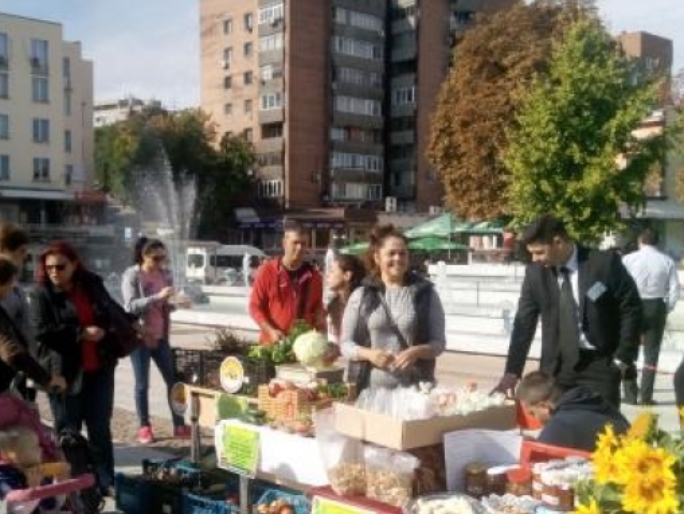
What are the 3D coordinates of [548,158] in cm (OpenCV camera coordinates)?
(614, -292, 2549)

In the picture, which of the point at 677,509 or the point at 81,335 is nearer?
the point at 677,509

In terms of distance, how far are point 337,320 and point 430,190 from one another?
5735cm

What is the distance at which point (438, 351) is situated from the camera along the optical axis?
4.90 meters

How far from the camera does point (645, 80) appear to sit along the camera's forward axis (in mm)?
28530

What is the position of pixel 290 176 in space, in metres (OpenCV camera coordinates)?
(-3.57, -5.53, 58.25)

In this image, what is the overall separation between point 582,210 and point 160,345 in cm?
2018

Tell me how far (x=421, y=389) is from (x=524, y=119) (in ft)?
74.9

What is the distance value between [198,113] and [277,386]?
5399 centimetres

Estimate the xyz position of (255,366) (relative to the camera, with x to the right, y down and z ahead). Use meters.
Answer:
(-0.51, 0.65, 4.92)

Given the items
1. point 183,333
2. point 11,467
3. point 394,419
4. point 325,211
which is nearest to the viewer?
point 394,419

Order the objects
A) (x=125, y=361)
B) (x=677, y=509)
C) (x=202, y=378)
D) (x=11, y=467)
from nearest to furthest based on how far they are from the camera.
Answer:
1. (x=677, y=509)
2. (x=11, y=467)
3. (x=202, y=378)
4. (x=125, y=361)

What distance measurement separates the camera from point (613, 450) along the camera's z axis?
240 centimetres

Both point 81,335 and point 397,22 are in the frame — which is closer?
point 81,335

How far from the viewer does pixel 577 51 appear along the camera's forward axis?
25.4 meters

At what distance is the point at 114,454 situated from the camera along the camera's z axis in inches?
288

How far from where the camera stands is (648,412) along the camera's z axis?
103 inches

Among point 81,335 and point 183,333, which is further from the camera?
point 183,333

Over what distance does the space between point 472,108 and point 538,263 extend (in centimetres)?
2729

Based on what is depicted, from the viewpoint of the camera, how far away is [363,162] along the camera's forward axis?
63.0 m

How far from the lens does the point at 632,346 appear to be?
16.4ft

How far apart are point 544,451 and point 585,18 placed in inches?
1054

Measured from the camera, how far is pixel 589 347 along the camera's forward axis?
491 cm
